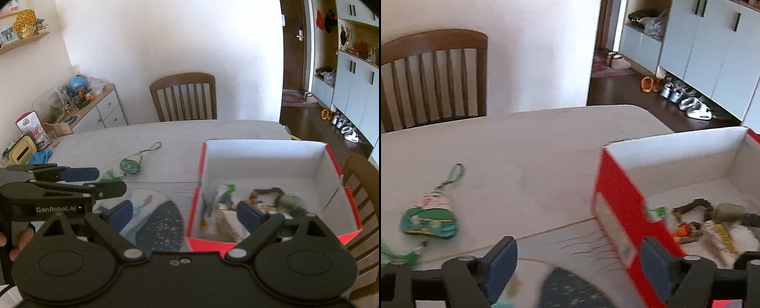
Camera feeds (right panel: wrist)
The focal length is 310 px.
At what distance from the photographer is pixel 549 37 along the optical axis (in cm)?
128.0

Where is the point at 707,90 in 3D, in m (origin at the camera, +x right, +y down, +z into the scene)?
(1.082, -0.512, 2.253)

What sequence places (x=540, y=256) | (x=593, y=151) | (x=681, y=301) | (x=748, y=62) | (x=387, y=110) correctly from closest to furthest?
(x=681, y=301) → (x=540, y=256) → (x=593, y=151) → (x=387, y=110) → (x=748, y=62)

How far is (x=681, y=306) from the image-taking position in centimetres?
6.9

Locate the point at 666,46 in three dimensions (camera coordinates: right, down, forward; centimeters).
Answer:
(84.7, -96.1, 254.5)

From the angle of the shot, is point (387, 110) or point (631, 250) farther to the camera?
point (387, 110)

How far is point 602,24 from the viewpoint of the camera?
3114 millimetres

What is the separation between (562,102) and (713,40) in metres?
1.392

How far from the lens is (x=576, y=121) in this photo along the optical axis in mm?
624

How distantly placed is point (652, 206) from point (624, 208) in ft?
0.412

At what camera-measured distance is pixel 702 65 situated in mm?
2239

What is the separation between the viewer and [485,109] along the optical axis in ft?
4.033

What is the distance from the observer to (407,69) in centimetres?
101.3

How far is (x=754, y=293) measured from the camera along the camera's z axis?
6.7 centimetres

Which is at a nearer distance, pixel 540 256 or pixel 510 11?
pixel 540 256

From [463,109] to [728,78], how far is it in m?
1.840

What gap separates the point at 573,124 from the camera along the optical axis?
2.017 feet

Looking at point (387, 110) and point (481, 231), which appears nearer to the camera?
point (481, 231)

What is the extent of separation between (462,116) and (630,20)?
2375 millimetres

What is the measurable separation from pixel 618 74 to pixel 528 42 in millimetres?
1788

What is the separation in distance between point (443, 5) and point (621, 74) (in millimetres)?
2175

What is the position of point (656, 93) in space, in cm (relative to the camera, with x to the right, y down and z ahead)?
(75.4, -53.8, 265.3)

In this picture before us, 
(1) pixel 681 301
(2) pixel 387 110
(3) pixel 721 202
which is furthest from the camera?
(2) pixel 387 110
